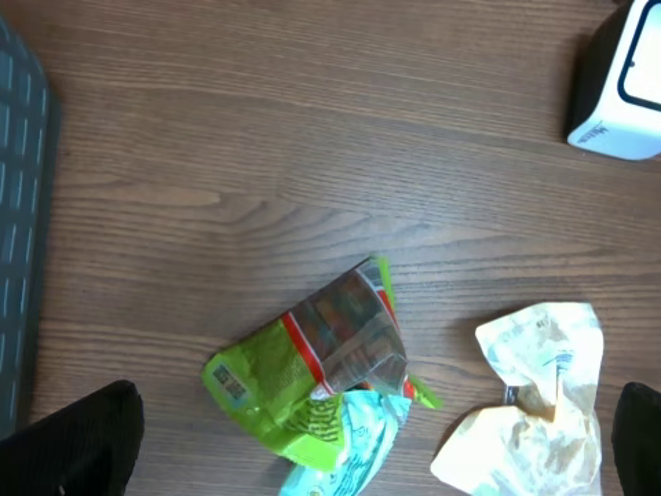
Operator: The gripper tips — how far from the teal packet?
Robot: 263 mm
